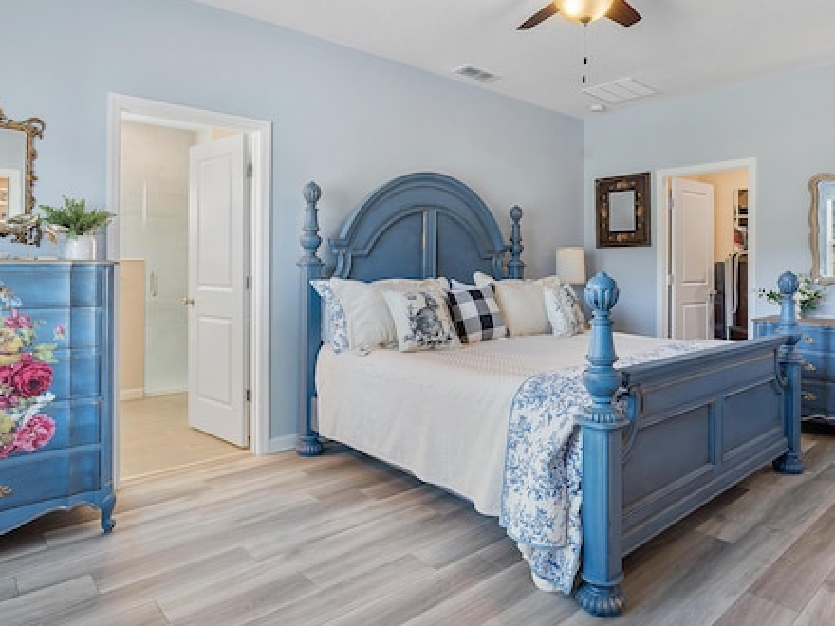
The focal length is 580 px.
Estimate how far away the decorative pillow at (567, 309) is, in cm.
415.0
